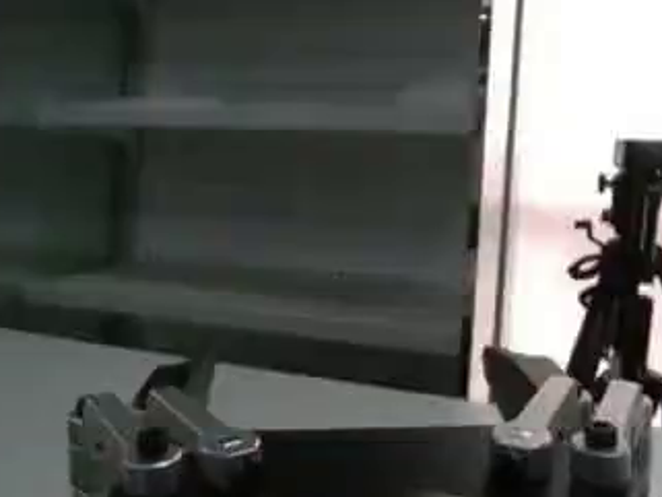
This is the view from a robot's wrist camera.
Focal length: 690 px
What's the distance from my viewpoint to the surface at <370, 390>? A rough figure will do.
0.7 meters
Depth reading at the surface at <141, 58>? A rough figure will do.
1.7 meters
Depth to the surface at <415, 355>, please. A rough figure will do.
1.5 meters
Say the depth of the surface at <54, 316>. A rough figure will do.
1.5 meters
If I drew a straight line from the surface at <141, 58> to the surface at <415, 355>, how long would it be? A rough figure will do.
1.0 meters
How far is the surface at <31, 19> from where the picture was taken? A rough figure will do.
1.4 meters
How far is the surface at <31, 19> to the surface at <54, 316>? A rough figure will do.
0.6 meters
